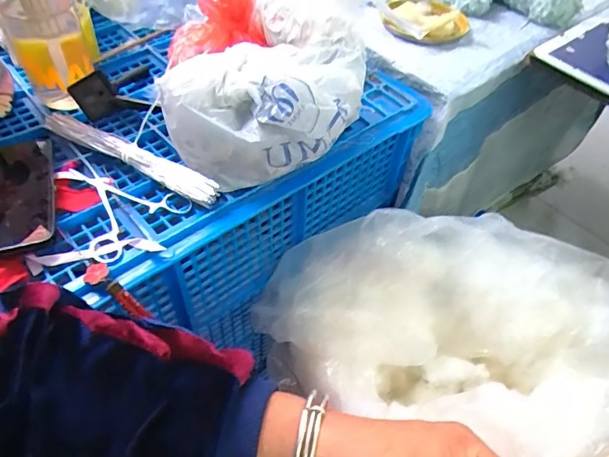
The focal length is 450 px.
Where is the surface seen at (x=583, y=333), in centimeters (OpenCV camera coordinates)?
(37.6, 14.1, 60.9)

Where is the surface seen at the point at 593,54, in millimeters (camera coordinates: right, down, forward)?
(424, -255, 664)

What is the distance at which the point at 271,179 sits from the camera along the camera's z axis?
0.493m

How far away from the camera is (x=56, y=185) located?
0.478 meters

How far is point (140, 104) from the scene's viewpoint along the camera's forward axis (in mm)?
586

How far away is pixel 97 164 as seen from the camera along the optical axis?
20.40 inches

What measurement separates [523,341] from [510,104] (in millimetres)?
410

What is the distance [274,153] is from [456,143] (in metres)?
0.360

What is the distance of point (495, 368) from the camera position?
2.217 feet

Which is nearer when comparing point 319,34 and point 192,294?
point 192,294

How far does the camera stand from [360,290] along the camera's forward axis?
0.559 m

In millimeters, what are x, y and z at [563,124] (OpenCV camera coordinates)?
(620, -249, 1080)

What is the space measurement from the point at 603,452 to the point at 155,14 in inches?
31.82

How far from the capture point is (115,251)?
43.7cm

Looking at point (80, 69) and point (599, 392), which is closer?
point (599, 392)

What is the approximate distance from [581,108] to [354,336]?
2.875 ft

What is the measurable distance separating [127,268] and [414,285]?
384 mm

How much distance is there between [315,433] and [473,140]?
598 mm

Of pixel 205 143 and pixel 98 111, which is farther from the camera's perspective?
pixel 98 111

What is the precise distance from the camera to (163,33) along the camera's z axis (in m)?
0.705

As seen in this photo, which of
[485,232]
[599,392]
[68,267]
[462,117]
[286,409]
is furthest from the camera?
[462,117]

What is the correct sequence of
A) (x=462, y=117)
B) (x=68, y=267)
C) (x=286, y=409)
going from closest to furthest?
(x=286, y=409)
(x=68, y=267)
(x=462, y=117)

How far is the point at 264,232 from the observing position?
21.23 inches
